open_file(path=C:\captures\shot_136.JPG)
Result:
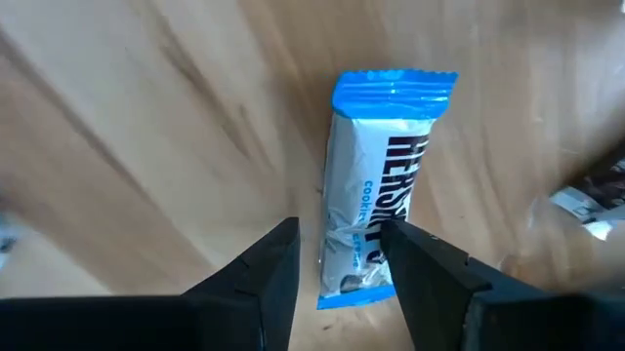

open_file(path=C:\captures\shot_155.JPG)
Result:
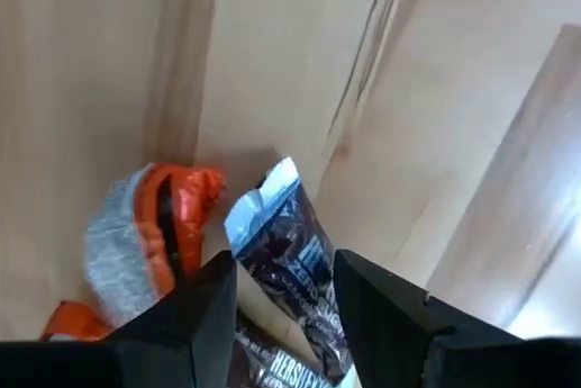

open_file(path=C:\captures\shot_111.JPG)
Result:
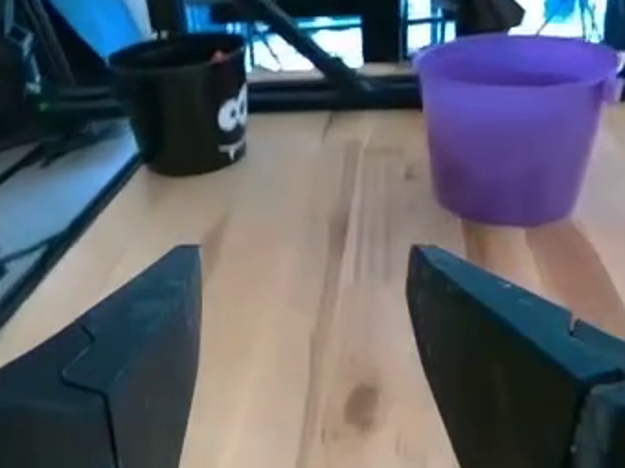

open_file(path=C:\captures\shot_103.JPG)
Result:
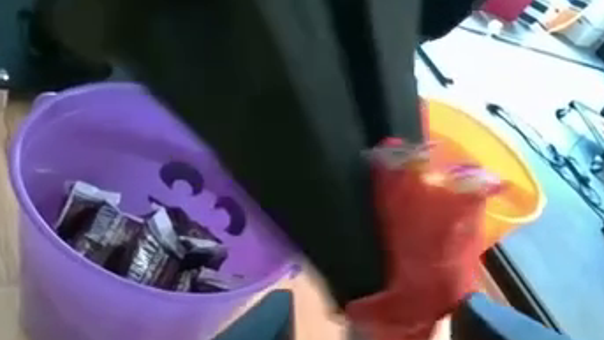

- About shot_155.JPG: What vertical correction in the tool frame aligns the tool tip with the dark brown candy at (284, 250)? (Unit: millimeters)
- 8 mm up
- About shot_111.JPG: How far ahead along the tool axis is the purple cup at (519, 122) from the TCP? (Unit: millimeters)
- about 295 mm
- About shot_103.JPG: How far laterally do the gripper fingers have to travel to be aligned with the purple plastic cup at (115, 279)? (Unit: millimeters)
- 98 mm left
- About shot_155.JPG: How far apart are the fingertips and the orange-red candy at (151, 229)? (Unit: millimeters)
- about 43 mm
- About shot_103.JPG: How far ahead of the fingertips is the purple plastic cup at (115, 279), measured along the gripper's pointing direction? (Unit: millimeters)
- about 114 mm
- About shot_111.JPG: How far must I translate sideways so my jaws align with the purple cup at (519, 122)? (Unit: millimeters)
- 165 mm right
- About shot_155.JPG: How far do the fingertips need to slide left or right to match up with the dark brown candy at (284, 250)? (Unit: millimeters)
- 3 mm left
